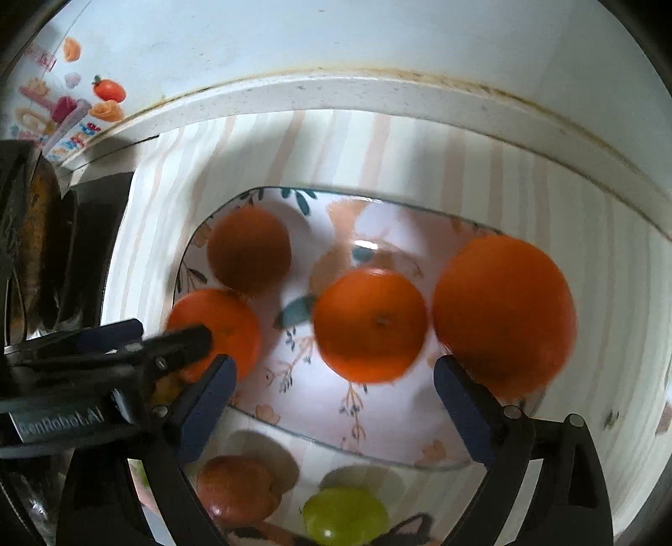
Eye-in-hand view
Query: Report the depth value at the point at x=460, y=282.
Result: About 10.3 centimetres.
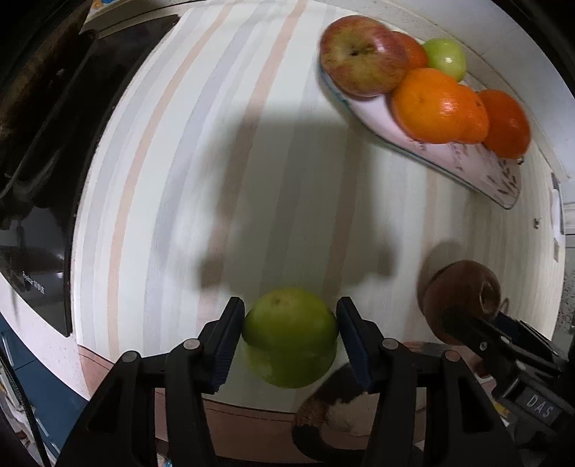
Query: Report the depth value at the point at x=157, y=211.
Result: About 14.0 centimetres.
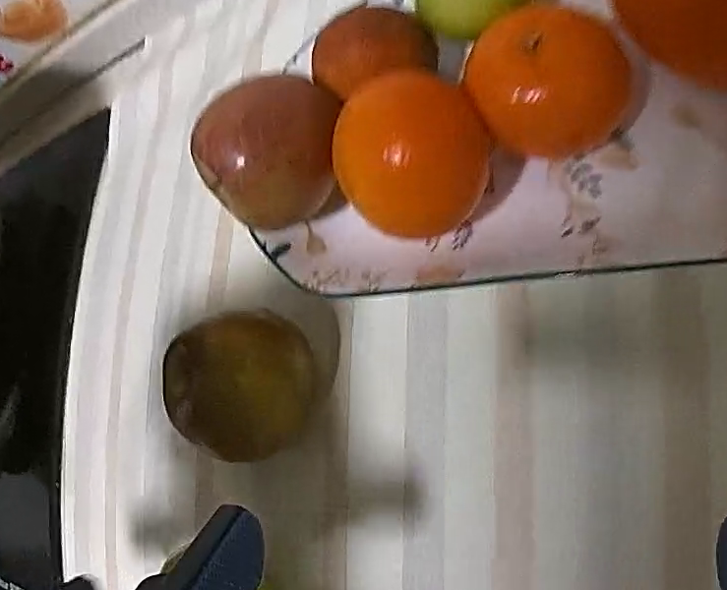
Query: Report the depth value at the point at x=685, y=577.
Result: About 17.2 centimetres.
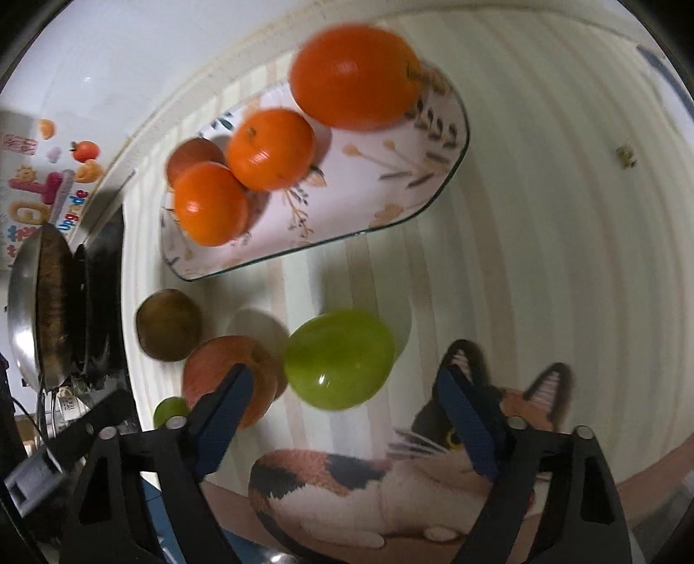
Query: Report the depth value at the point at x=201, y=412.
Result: About 7.4 centimetres.
